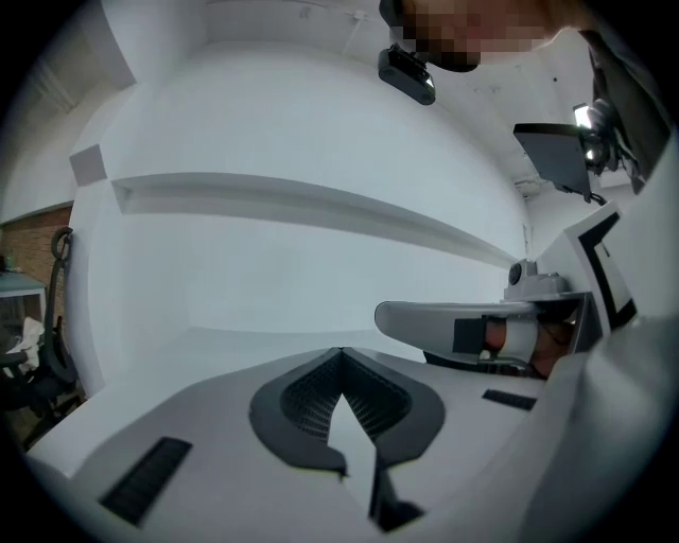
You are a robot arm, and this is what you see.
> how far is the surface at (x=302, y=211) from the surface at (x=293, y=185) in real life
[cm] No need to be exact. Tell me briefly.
~16 cm
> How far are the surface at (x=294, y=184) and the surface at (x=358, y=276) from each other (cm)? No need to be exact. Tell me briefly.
Best guess: 61 cm.
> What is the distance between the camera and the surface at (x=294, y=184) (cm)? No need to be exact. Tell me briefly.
Looks like 71 cm.
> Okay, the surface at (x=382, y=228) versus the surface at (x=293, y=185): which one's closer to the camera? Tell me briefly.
The surface at (x=293, y=185), by the look of it.
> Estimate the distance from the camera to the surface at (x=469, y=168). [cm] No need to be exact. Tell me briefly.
Close to 121 cm.
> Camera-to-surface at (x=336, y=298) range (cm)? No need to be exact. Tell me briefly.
90 cm.
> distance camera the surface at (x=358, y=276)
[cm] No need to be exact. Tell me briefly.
Depth: 94 cm.
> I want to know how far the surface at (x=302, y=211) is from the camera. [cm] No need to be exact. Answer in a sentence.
It's 85 cm away.
